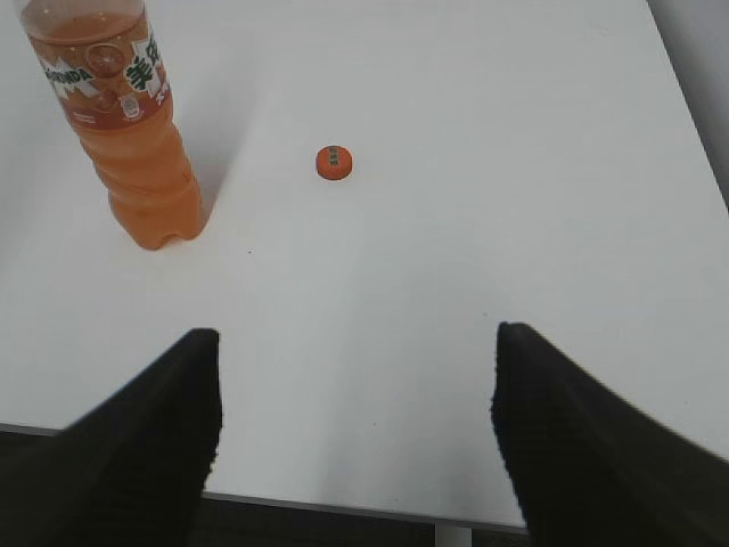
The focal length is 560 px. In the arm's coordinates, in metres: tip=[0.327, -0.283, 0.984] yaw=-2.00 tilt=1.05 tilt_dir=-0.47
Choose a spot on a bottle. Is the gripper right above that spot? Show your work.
Bottle: at (120, 125)
Spot straight below the gripper: (329, 544)
Offset right in the image: about -0.126 m
Offset up in the image: about 0.201 m
Image right, in the arm's axes = (cos(yaw), sin(yaw)) = (cos(-2.00), sin(-2.00)) = (-0.416, -0.909)
Image up, in the arm's axes = (-sin(yaw), cos(yaw)) = (0.909, -0.416)
Move = offset right * image right + offset up * image up = -0.126 * (-0.416, -0.909) + 0.201 * (0.909, -0.416) = (0.235, 0.031) m
Target = tip + move = (0.327, -0.283) + (0.235, 0.031) = (0.562, -0.252) m
Length of the move = sqrt(0.235^2 + 0.031^2) = 0.237 m
Lined up (within 0.02 m)? 0.237 >= 0.02, so no
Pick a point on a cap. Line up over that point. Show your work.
Cap: at (334, 162)
Spot straight below the gripper: (329, 544)
Offset right in the image: about 0.000 m
Offset up in the image: about 0.274 m
Image right, in the arm's axes = (cos(yaw), sin(yaw)) = (cos(-2.00), sin(-2.00)) = (-0.416, -0.909)
Image up, in the arm's axes = (-sin(yaw), cos(yaw)) = (0.909, -0.416)
Move = offset right * image right + offset up * image up = 0.000 * (-0.416, -0.909) + 0.274 * (0.909, -0.416) = (0.249, -0.114) m
Target = tip + move = (0.327, -0.283) + (0.249, -0.114) = (0.576, -0.397) m
Length of the move = sqrt(0.249^2 + (-0.114)^2) = 0.274 m
Already lined up (within 0.02 m)? 0.274 >= 0.02, so no
